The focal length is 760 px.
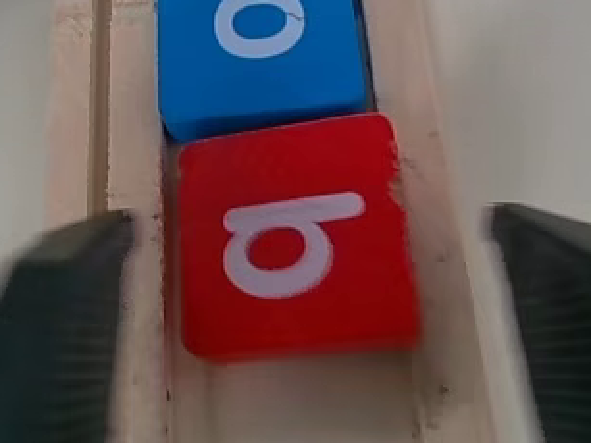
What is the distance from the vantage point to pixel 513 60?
12.7 centimetres

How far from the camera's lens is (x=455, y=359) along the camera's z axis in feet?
0.344

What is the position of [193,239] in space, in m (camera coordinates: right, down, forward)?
(-0.014, 0.002, 0.102)

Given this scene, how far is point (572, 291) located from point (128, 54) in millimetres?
78

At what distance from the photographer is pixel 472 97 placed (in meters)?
0.125

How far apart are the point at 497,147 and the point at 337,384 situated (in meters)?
0.046

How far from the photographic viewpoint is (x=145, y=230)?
111mm

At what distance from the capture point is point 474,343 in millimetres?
106

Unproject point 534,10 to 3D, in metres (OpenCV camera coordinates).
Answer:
(0.041, -0.037, 0.130)

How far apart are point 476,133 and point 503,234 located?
0.024 metres

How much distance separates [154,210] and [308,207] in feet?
0.082

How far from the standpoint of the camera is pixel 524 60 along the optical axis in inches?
4.99

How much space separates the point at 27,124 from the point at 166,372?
5.2 centimetres

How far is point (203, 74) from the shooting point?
0.367ft

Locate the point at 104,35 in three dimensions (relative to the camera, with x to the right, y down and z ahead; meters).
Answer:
(-0.032, -0.031, 0.125)

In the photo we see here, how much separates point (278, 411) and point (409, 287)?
0.083 feet

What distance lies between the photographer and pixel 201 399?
10.6 centimetres

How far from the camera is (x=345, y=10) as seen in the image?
0.375 ft
